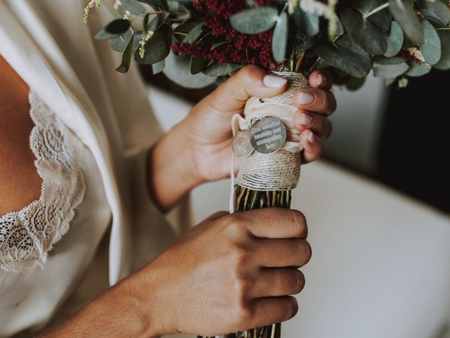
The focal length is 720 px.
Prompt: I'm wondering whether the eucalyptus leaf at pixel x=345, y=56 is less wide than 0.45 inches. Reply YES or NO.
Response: NO.

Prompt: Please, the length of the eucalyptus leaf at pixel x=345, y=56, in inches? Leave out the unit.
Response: 2.0

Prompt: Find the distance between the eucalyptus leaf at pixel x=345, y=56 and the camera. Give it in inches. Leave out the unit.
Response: 24.2

